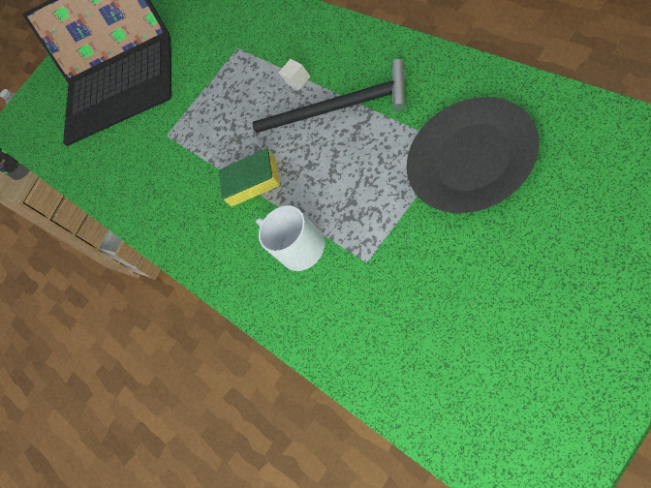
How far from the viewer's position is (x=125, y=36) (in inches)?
72.53

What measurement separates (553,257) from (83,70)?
1.32 m

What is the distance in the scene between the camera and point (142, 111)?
1.75m

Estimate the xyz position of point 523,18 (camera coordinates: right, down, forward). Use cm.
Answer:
(68.0, -77.3, 250.2)

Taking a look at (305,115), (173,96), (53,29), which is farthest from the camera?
(53,29)

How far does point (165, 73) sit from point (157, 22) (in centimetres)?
14.7

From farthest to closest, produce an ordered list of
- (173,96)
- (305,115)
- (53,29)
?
(53,29), (173,96), (305,115)

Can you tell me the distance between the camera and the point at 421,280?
4.017 feet

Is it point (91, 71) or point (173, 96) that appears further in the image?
point (91, 71)

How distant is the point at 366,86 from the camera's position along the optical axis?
4.838ft

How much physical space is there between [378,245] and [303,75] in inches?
17.96

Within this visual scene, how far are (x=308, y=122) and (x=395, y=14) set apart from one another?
1461mm

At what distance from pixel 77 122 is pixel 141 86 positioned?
19.4 cm

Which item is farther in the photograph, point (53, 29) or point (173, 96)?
point (53, 29)

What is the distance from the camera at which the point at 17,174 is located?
234.3 cm

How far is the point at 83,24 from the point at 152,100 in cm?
29.8

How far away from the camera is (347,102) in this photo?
4.756 feet

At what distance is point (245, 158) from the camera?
1481 millimetres

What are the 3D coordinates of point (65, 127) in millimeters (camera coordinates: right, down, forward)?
(-642, -288, 1843)

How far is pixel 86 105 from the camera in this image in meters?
1.84

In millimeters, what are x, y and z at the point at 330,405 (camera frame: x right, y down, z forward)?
(16, 478, 2180)

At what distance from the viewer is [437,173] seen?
129.9cm

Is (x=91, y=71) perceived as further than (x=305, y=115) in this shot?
Yes
